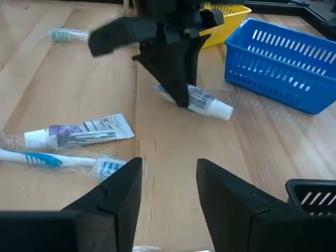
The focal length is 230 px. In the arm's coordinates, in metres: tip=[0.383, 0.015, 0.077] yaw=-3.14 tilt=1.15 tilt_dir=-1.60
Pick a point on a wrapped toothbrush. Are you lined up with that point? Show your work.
Wrapped toothbrush: at (36, 157)
Where the gripper would land if lowered vertically: (159, 235)
Offset right in the image ≈ -0.110 m
Offset up in the image ≈ 0.058 m
Image right, in the arm's axes = (cos(yaw), sin(yaw)) = (cos(-3.14), sin(-3.14)) = (-1.000, -0.002)
Image up, in the arm's axes = (-sin(yaw), cos(yaw)) = (0.002, -1.000)
Move = offset right * image right + offset up * image up = -0.110 * (-1.000, -0.002) + 0.058 * (0.002, -1.000) = (0.110, -0.058) m
New position = tip + move = (0.383, 0.015) + (0.110, -0.058) = (0.493, -0.043) m
Length of the move = sqrt(0.110^2 + (-0.058)^2) = 0.124 m
Lined up (within 0.02 m)? 0.124 >= 0.02, so no
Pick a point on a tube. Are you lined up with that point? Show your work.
Tube: at (82, 133)
Where the gripper would land if lowered vertically: (159, 235)
Offset right in the image ≈ -0.074 m
Offset up in the image ≈ 0.083 m
Image right, in the arm's axes = (cos(yaw), sin(yaw)) = (cos(-3.14), sin(-3.14)) = (-1.000, -0.002)
Image up, in the arm's axes = (-sin(yaw), cos(yaw)) = (0.002, -1.000)
Move = offset right * image right + offset up * image up = -0.074 * (-1.000, -0.002) + 0.083 * (0.002, -1.000) = (0.074, -0.083) m
New position = tip + move = (0.383, 0.015) + (0.074, -0.083) = (0.457, -0.068) m
Length of the move = sqrt(0.074^2 + (-0.083)^2) = 0.111 m
Lined up (within 0.02 m)? 0.111 >= 0.02, so no
